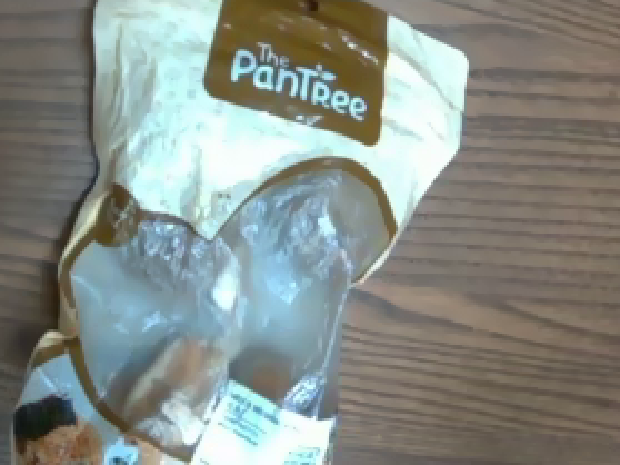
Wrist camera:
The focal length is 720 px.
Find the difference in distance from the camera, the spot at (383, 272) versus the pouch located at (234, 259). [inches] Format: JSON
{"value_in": 2.2}
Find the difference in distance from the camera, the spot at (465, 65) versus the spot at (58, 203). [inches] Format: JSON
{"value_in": 1.7}
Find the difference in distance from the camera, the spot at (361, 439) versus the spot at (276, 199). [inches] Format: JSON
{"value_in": 2.5}
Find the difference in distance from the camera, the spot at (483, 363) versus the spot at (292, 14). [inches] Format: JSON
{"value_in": 2.4}
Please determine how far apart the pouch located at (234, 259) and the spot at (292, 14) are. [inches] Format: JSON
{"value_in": 3.8}
